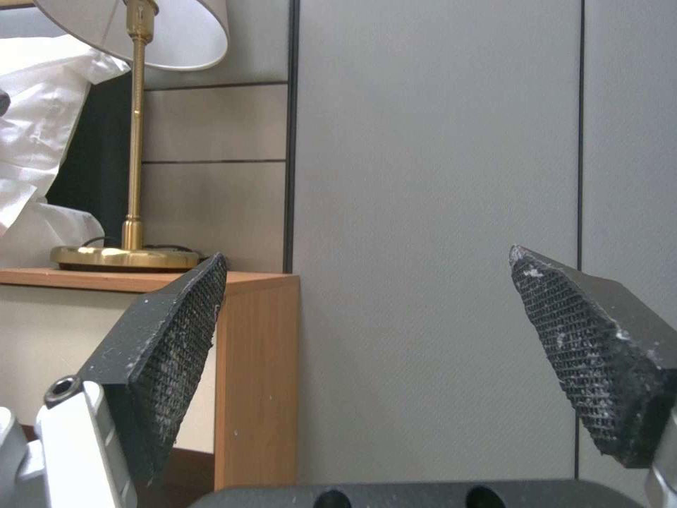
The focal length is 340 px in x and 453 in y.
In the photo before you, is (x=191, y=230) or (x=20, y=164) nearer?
(x=20, y=164)

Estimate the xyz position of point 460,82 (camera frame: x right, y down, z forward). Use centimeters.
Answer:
(22.5, -23.9, 62.9)

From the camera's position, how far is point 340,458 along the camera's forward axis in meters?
0.75

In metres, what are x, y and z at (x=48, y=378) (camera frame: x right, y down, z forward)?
(-0.393, 0.126, 0.462)

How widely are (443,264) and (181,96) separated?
623 millimetres

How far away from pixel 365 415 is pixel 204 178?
0.53 m

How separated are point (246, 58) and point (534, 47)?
0.55 metres

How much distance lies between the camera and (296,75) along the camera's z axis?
2.263 feet

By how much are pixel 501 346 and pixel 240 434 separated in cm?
52.1

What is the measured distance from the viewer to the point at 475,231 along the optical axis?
66.9 centimetres

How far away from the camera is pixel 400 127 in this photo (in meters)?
0.66

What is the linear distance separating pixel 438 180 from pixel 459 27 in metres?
0.21

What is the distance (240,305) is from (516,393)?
0.57 metres

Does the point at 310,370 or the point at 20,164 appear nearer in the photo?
the point at 20,164

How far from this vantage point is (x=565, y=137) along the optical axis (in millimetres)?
609

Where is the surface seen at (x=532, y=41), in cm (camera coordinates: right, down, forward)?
(34.3, -28.1, 59.6)

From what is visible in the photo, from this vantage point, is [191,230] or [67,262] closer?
[67,262]

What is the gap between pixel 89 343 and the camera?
1.516 feet

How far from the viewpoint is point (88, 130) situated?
68.4 cm

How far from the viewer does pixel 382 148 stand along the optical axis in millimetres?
678

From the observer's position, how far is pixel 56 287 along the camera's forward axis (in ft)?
1.55
